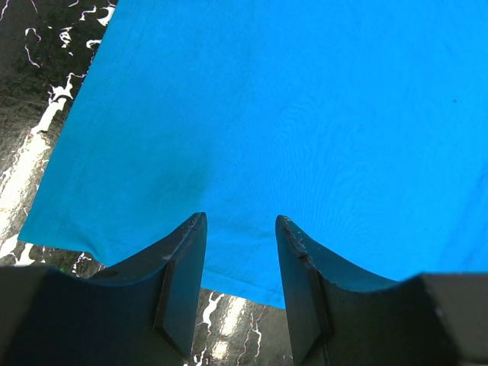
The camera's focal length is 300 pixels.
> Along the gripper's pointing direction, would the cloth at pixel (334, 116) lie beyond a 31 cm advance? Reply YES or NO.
NO
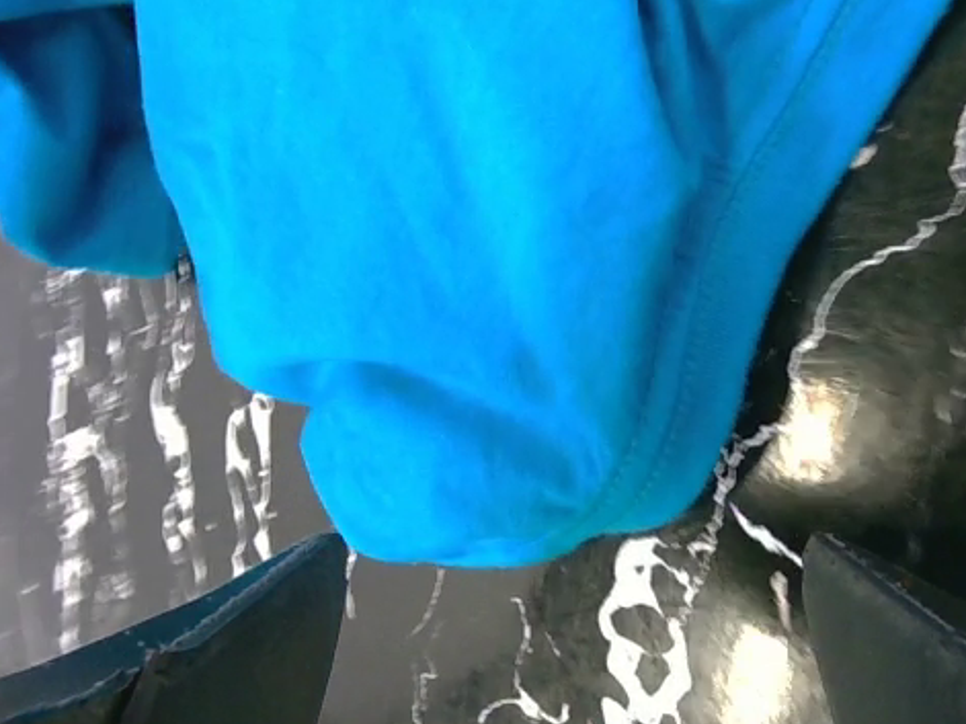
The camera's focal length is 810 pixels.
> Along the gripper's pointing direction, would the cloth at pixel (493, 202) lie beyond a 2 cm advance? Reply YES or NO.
YES
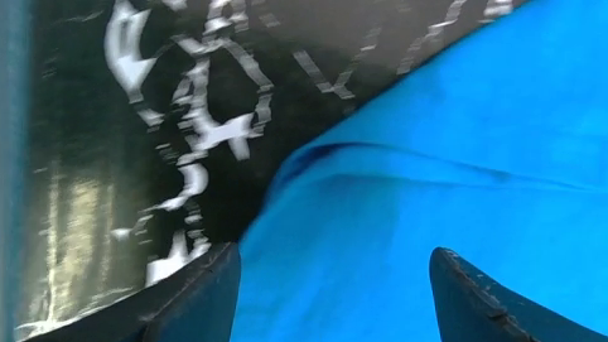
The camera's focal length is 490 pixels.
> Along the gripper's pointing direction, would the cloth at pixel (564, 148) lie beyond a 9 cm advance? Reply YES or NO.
NO
